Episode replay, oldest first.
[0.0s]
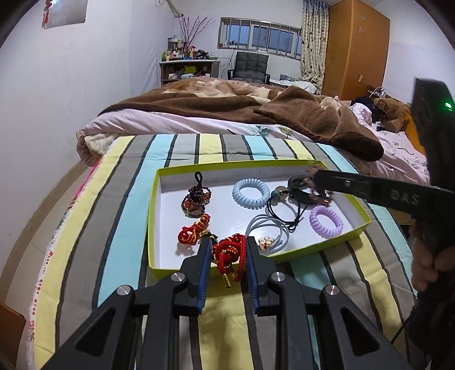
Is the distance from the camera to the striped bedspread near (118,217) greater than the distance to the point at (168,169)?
No.
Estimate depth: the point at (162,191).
About 9.8 inches.
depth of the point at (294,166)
About 11.5 inches.
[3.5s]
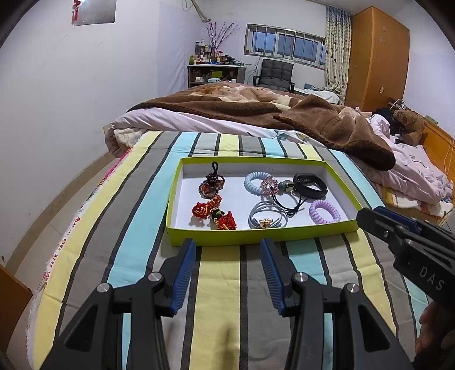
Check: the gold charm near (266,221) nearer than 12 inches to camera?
Yes.
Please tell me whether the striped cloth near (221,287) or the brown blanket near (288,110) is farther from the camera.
The brown blanket.
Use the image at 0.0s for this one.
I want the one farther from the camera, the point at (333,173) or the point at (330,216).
The point at (330,216).
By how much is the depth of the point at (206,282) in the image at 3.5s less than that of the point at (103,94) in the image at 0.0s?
37.4 inches.
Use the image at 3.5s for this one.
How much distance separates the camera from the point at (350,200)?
About 9.9 inches.
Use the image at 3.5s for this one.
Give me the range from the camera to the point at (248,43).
About 81.8 inches.
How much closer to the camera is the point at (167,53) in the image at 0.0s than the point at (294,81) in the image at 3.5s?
11.3 inches.
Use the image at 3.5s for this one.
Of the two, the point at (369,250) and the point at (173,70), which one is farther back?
The point at (173,70).
